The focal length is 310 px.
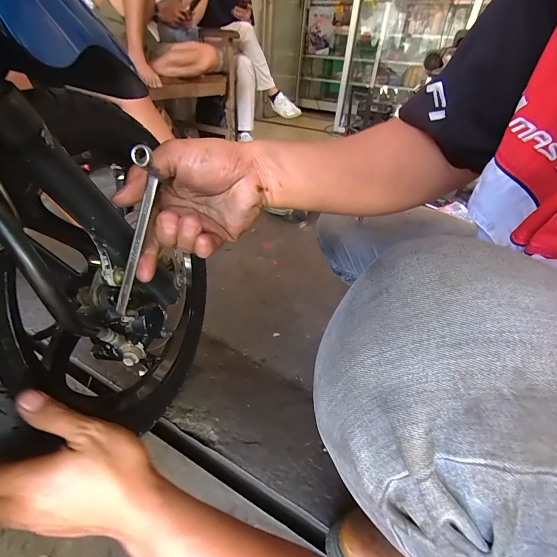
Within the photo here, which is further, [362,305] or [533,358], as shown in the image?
[362,305]

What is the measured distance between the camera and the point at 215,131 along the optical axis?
222.9 cm

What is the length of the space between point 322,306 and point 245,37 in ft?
6.281

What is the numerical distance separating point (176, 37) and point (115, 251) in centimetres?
217.7

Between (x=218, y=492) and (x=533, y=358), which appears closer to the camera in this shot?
(x=533, y=358)

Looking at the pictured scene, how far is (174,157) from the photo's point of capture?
25.3cm

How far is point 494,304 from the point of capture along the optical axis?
120 mm

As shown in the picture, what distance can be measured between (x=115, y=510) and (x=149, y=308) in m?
0.193

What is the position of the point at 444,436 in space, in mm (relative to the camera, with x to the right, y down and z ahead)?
(63, 60, 116)

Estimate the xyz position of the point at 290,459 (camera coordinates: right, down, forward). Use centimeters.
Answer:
(1.9, 29.0, 49.3)

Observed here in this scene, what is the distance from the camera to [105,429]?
259 millimetres

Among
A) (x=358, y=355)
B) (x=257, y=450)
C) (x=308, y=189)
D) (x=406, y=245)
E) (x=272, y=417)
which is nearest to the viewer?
(x=358, y=355)

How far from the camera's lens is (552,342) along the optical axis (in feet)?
0.367

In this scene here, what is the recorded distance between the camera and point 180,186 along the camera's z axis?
27.7cm

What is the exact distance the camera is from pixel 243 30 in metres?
1.898

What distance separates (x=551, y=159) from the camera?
0.215 meters

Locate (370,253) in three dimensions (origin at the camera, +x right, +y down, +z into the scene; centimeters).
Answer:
(15.2, -4.2, 51.4)

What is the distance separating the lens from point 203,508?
23.7 cm

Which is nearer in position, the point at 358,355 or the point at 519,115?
the point at 358,355

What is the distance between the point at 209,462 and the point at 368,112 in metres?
2.688

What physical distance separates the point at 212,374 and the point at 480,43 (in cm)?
61.3

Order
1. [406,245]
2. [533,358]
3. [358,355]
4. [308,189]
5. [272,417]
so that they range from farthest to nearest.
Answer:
[272,417]
[308,189]
[406,245]
[358,355]
[533,358]

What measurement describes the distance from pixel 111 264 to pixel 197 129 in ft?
7.287
